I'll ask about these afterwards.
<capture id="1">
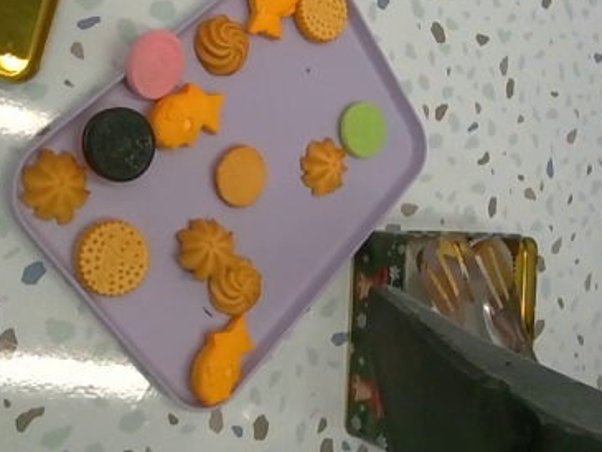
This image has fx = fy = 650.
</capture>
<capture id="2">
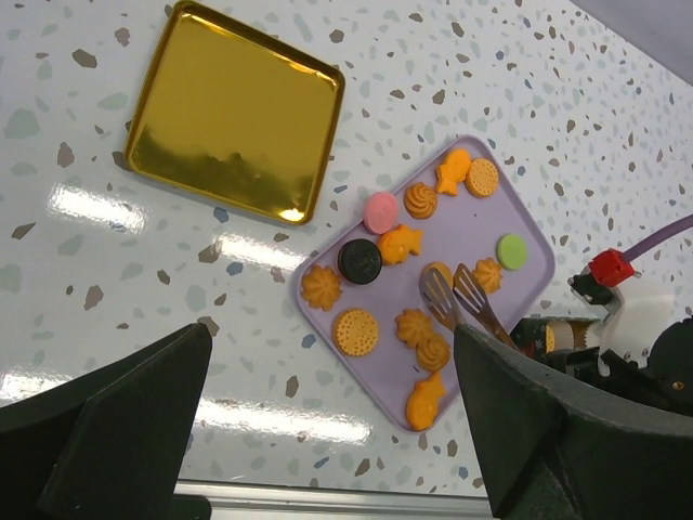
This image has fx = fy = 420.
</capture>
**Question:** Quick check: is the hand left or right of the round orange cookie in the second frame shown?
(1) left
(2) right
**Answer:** 1

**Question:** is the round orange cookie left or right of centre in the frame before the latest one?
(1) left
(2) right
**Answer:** 1

